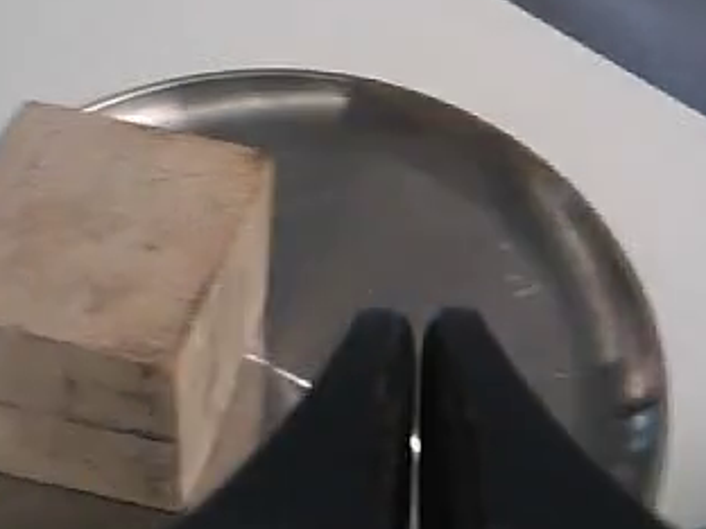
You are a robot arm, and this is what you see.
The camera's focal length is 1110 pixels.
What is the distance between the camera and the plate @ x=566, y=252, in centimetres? The depth is 40.4 centimetres.
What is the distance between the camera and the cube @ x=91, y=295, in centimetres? The depth is 29.8 centimetres.
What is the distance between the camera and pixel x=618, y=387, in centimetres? The depth is 37.3 centimetres.
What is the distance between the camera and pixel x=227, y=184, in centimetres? The depth is 32.5 centimetres.
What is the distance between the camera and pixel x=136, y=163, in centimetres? The depth is 32.8 centimetres.
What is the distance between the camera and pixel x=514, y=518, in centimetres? The depth is 7.7 centimetres.
